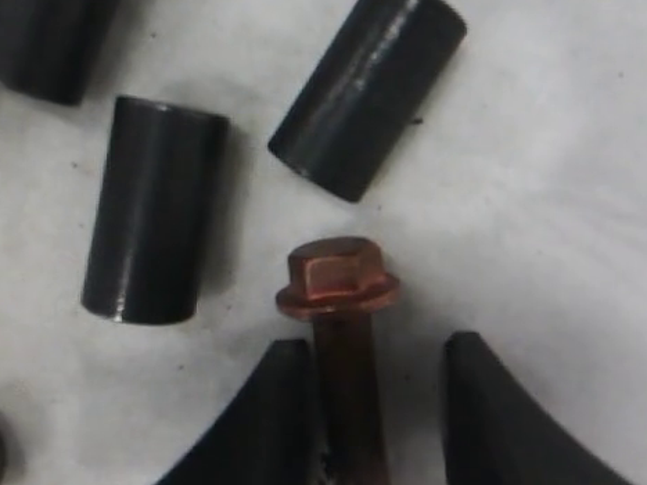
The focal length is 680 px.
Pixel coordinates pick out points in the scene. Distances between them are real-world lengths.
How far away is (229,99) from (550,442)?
7.2cm

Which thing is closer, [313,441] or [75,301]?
[313,441]

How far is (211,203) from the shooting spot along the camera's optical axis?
0.11 meters

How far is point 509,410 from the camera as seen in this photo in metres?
0.09

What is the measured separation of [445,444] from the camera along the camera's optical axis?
0.294 feet

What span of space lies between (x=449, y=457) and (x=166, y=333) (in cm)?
5.6

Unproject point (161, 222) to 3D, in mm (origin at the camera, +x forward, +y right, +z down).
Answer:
(102, -24, -3)

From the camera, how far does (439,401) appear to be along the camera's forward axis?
3.78 inches

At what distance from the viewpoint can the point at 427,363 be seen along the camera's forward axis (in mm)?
122

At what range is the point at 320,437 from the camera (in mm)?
90

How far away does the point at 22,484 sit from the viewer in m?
0.13

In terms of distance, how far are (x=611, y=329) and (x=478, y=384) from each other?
0.119 ft

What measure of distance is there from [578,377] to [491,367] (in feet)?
0.09

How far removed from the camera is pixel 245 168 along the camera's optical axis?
117 mm

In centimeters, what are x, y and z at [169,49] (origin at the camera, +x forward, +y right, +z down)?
(11.4, -2.5, -3.2)

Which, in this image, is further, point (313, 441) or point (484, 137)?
point (484, 137)

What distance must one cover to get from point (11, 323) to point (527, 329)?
0.290 feet

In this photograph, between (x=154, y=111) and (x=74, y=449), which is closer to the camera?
(x=154, y=111)

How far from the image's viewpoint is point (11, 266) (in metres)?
0.12

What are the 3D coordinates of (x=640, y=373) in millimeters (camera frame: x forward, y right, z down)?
(121, 57, 23)

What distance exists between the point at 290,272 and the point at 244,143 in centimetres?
2.4
